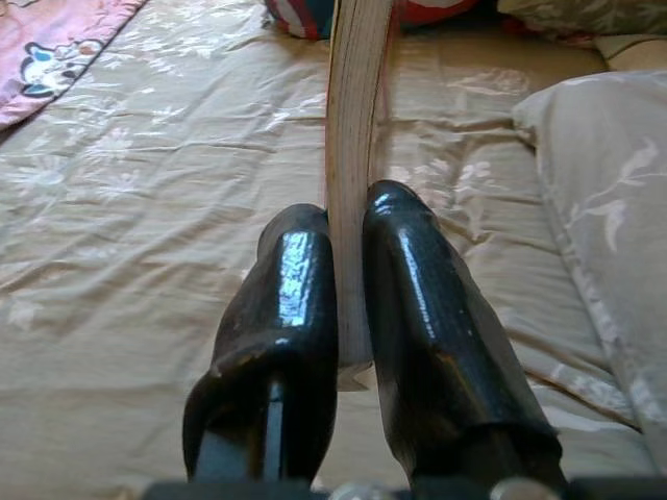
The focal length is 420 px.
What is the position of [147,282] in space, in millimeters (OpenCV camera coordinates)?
(-204, 41, 475)

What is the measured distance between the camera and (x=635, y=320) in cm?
36.3

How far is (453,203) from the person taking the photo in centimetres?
55.3

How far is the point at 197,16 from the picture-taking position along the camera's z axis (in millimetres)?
943

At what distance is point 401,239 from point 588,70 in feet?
2.853

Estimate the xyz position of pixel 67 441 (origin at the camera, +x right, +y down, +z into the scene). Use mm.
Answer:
(-228, 171, 368)

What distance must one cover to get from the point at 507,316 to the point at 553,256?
0.113 meters

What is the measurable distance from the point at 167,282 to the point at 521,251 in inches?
16.34

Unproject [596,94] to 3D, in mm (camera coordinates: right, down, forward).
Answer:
(346, -196, 532)

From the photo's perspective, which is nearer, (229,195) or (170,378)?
(170,378)

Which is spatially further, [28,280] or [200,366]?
[28,280]

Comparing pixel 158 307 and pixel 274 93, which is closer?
pixel 158 307

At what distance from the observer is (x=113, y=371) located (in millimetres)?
408

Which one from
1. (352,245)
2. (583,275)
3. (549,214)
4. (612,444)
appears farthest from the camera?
(549,214)

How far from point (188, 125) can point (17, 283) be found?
0.337 meters

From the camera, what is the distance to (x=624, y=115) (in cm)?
49.4

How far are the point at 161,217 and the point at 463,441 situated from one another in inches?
21.11

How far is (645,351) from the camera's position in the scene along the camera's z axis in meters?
0.347

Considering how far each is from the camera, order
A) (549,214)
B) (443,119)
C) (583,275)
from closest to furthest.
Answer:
1. (583,275)
2. (549,214)
3. (443,119)

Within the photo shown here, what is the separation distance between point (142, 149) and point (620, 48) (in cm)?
84.0

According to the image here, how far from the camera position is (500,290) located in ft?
1.511

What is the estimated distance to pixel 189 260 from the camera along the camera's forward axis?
0.493m

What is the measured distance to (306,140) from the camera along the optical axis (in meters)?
0.647
